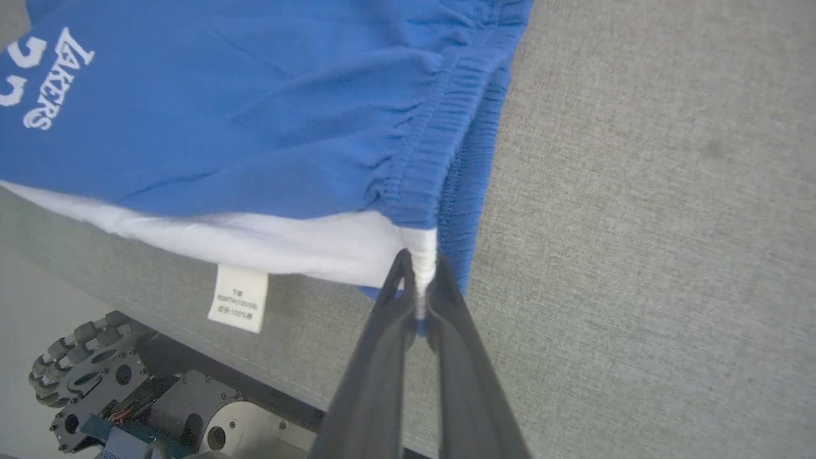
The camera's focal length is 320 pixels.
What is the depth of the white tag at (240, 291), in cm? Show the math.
Actual size ~ 2.4 cm
Opposite edges: (233, 326), (245, 269)
Apparent size = sqrt((245 - 233)**2 + (326 - 269)**2) = 58 px
Distance from the camera = focal length * actual size / apparent size = 320 * 2.4 / 58 = 13.2 cm
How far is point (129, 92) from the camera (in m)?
0.16
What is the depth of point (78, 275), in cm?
17.8
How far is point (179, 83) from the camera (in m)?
0.16
